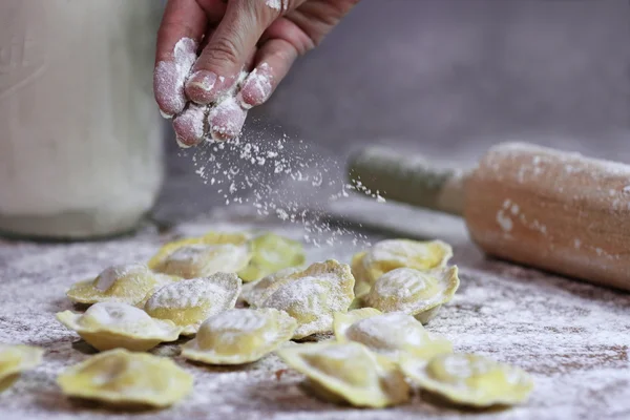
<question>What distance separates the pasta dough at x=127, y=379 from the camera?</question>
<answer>0.509 meters</answer>
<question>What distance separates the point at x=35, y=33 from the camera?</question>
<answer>0.701 meters</answer>
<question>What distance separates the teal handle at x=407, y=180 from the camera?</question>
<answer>0.787 meters</answer>
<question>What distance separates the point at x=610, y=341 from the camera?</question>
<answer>0.593 meters</answer>
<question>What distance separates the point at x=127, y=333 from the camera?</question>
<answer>0.547 meters</answer>
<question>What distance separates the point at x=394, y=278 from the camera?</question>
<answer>0.611 meters</answer>
